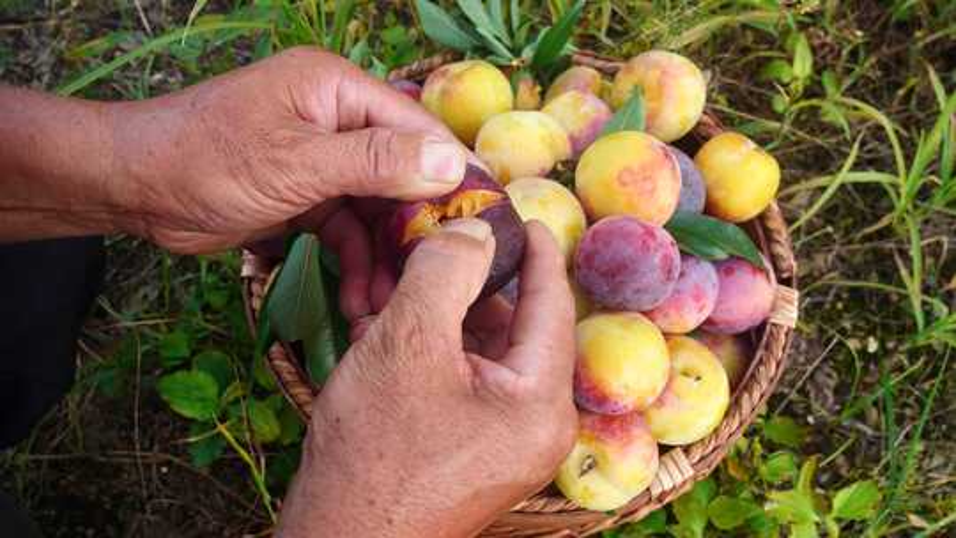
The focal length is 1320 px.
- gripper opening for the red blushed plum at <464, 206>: 5 cm
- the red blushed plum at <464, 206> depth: 56 cm
